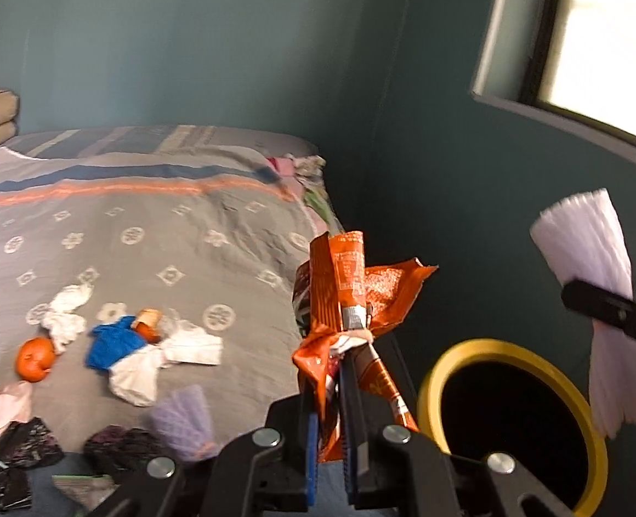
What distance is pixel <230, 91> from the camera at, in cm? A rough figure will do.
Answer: 148cm.
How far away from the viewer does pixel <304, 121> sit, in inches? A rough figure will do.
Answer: 63in.
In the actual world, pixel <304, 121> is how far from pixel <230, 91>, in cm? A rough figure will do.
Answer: 40cm.
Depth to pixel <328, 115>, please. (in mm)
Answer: 1598mm.
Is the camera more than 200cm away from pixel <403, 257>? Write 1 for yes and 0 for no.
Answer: 0
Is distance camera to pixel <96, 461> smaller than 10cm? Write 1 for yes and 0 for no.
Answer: 0
